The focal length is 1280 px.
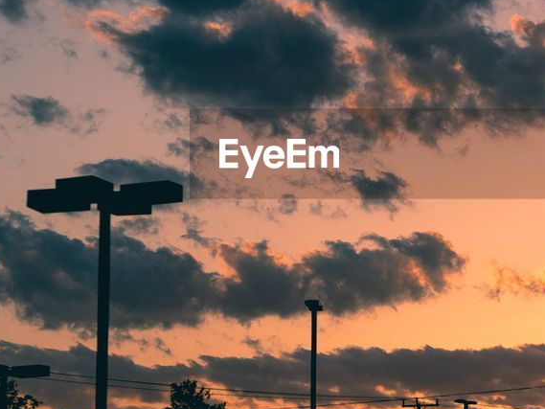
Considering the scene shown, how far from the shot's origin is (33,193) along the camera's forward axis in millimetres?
23657

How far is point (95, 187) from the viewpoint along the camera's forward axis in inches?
915

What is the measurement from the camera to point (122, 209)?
927 inches

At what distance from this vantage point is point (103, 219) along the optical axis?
2350 cm

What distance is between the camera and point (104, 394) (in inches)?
865

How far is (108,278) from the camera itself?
2304 centimetres

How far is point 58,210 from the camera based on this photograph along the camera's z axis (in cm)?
2331

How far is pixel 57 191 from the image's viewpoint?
23.4m

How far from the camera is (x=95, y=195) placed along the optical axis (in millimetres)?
23253
